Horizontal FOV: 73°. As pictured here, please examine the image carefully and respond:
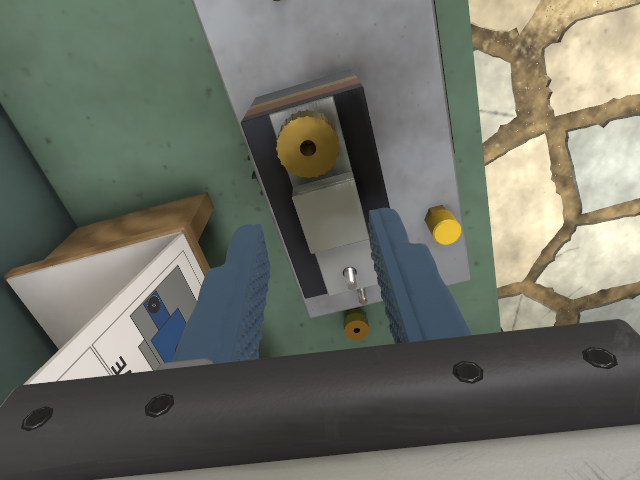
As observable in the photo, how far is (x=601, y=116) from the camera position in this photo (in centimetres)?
120.9

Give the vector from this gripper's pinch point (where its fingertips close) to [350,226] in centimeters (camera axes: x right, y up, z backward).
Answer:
(1.5, 0.6, -4.3)

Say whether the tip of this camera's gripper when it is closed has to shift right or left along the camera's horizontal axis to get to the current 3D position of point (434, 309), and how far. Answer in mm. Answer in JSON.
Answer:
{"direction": "right", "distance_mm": 28}

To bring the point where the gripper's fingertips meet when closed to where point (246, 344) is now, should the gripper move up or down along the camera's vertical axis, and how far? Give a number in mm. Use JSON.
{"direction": "down", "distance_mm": 28}

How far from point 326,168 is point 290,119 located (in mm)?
24

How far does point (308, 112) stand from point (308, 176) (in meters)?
0.026

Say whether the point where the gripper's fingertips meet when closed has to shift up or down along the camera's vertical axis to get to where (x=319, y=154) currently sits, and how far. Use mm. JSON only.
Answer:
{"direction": "up", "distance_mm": 35}

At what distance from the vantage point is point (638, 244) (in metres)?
1.402

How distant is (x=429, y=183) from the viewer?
0.279 m

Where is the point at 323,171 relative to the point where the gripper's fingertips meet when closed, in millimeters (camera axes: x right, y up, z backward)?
(2, 28, -15)

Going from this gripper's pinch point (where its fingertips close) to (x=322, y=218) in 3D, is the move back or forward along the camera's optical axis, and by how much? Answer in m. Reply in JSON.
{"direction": "forward", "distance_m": 0.040}

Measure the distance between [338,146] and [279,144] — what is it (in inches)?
0.94

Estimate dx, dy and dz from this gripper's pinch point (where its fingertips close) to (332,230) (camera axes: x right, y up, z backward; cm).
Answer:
(0.7, 0.4, -4.4)

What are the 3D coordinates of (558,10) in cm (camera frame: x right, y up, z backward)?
(59.9, 57.7, -108.0)

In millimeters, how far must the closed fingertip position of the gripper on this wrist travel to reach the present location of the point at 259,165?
63

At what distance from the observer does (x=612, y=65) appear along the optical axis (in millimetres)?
1137

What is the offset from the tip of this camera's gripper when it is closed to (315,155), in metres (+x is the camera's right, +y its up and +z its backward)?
(-0.001, 0.034, -0.011)

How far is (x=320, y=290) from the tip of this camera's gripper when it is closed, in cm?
8.4

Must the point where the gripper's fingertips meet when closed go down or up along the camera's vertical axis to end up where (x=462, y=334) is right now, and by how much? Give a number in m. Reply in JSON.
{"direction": "down", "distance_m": 0.021}

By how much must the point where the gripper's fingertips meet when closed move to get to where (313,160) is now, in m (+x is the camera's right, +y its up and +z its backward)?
(-0.002, 0.032, -0.012)
